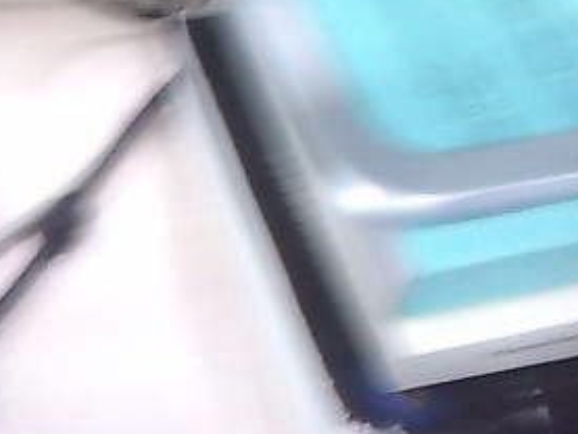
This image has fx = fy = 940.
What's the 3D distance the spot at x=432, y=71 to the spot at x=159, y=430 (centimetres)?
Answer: approx. 15.2 centimetres
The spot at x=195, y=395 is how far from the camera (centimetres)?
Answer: approx. 33.9 centimetres
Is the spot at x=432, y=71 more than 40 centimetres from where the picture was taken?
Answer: no
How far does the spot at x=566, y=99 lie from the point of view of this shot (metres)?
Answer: approx. 0.310 metres
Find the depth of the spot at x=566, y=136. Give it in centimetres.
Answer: approx. 29.1 centimetres
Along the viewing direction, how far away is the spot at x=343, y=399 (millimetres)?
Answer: approx. 288 millimetres
